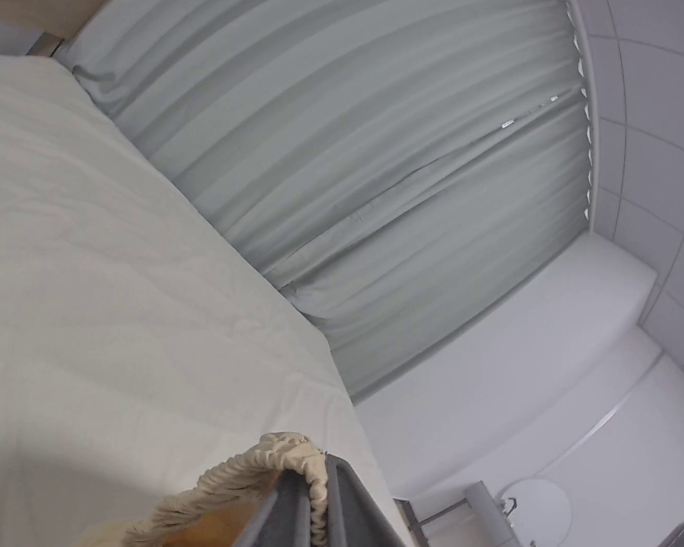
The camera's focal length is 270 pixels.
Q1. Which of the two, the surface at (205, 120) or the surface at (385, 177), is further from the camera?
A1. surface at (385, 177)

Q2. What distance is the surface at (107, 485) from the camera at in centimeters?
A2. 16

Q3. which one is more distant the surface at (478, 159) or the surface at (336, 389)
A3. surface at (478, 159)

